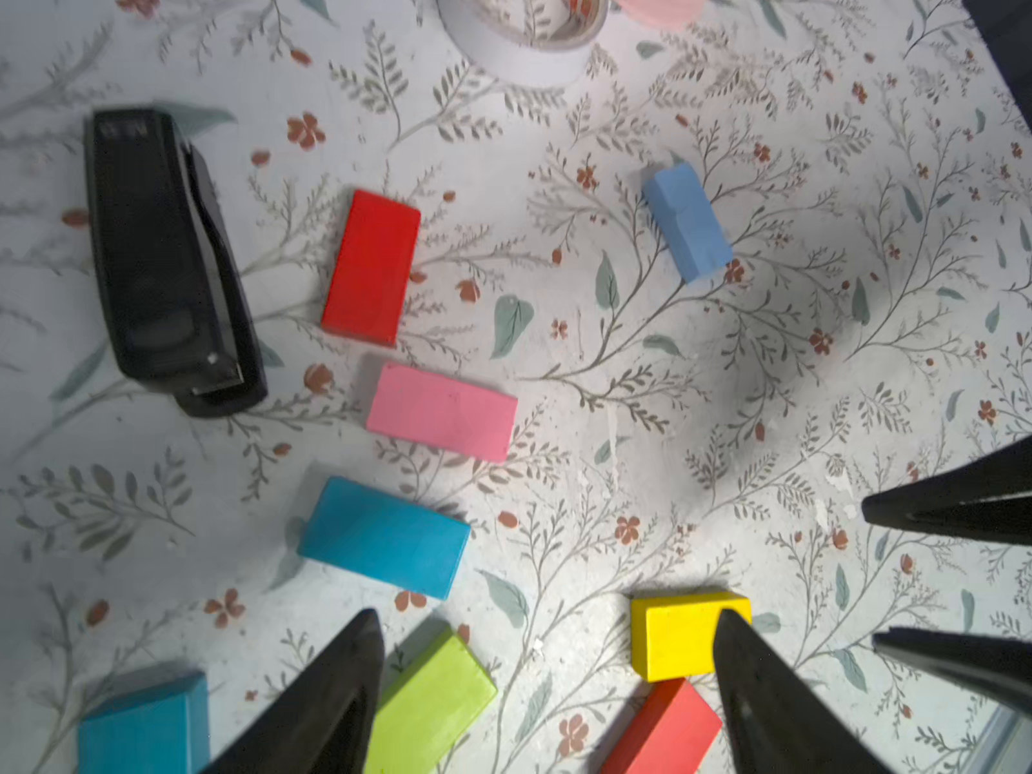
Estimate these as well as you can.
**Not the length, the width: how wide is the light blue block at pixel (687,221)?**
Approx. 1.3 in.

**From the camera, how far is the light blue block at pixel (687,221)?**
Approx. 9.7 in.

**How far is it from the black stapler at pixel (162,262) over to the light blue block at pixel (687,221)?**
Approx. 9.3 in.

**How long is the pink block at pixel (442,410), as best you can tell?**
Approx. 2.4 in.

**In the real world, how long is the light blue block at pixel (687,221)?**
Approx. 2.5 in.

